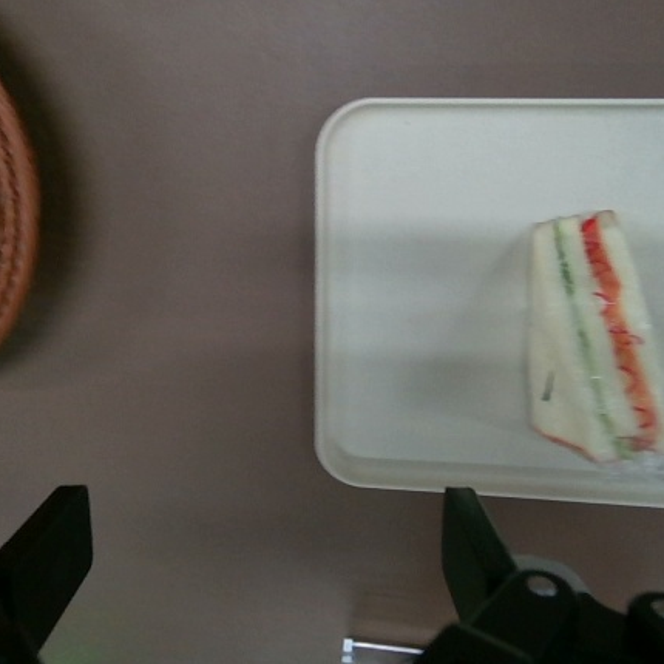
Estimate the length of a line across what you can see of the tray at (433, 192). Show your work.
Physical span ≈ 26.5 cm
Opposite edges: (560, 101), (560, 498)
Span in the image = 498 - 101 = 397 px
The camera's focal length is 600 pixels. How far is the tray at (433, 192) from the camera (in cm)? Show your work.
Distance from the camera = focal length * physical span / span in the image = 600 * 26.5 / 397 = 40.1 cm
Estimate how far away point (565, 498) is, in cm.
41.4
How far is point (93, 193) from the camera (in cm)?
40.0
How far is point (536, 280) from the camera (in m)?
0.362
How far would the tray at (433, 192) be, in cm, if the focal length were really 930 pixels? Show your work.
Distance from the camera = focal length * physical span / span in the image = 930 * 26.5 / 397 = 62.1 cm
